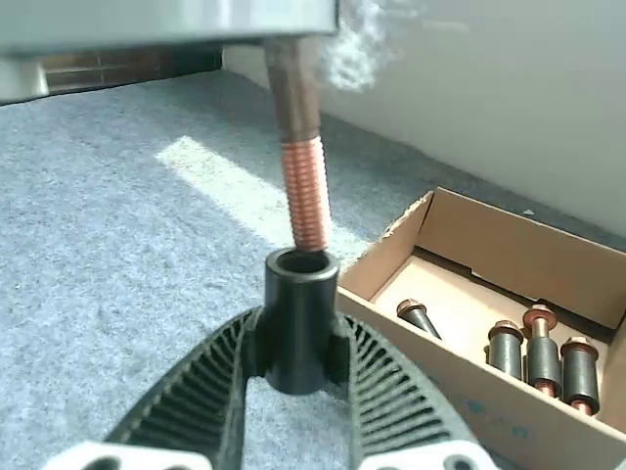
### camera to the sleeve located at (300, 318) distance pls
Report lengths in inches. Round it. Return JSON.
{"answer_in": 4}

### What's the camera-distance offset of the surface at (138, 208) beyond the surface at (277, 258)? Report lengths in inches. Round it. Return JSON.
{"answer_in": 11}

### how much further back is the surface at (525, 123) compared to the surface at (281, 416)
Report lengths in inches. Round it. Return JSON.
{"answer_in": 8}

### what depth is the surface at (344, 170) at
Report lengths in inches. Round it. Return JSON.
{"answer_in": 19}

